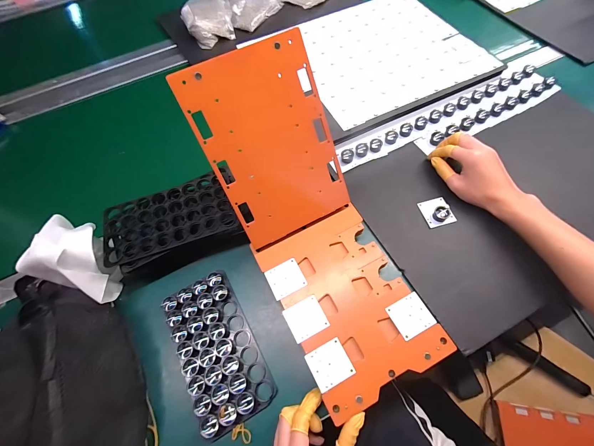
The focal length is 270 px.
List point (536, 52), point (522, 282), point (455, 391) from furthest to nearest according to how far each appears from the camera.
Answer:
1. point (455, 391)
2. point (536, 52)
3. point (522, 282)

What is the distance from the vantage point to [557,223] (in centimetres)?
35.6

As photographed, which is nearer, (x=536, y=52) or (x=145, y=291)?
(x=145, y=291)

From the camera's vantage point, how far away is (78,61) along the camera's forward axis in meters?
1.17

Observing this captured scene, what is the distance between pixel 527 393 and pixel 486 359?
0.13 m

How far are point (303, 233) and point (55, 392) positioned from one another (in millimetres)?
363

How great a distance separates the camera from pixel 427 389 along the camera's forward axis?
664 mm

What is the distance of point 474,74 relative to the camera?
556 mm

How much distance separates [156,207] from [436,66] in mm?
605

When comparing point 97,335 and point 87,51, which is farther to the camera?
point 87,51

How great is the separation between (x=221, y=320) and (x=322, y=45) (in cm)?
62.4

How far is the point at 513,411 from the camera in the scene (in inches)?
28.34

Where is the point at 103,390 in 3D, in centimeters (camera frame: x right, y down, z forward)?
(-23.8, 20.6, 33.3)

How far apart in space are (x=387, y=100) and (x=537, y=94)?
282mm

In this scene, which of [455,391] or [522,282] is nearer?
[522,282]

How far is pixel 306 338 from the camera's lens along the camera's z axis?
13.46 inches

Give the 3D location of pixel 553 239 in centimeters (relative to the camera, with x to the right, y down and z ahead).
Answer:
(32.9, 2.1, 34.6)

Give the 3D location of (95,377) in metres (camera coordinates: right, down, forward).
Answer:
(-0.253, 0.194, 0.338)

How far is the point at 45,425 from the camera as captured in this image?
1.039 ft

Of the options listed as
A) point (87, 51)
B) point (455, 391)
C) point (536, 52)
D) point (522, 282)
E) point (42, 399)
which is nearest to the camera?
point (42, 399)

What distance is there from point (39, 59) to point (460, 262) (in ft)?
5.00

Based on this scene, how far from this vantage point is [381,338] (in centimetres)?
33.7

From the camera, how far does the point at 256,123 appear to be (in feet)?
1.09
